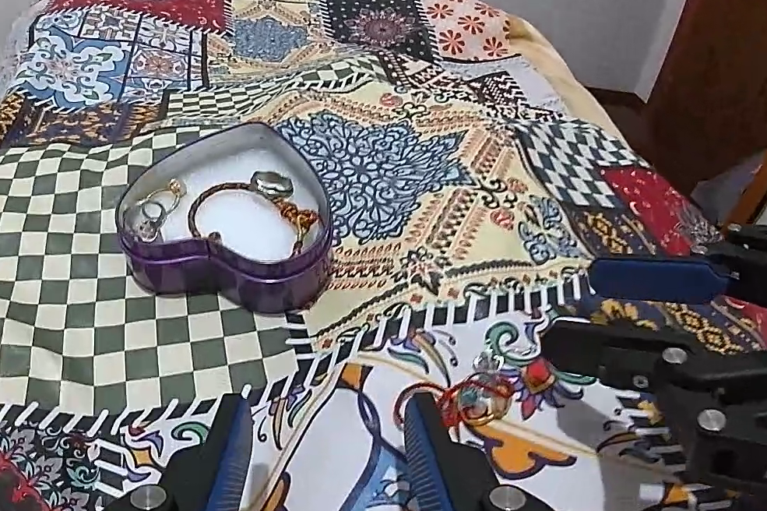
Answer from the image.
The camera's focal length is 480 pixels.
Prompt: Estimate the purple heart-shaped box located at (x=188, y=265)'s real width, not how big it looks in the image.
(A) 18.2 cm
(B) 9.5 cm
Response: B

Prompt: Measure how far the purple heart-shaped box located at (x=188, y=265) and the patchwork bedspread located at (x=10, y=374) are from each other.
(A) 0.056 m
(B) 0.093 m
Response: B

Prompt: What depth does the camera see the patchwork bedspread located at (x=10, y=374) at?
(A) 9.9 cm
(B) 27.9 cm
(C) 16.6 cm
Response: C

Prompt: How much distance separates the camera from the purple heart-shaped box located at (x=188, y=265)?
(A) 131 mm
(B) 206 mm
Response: B

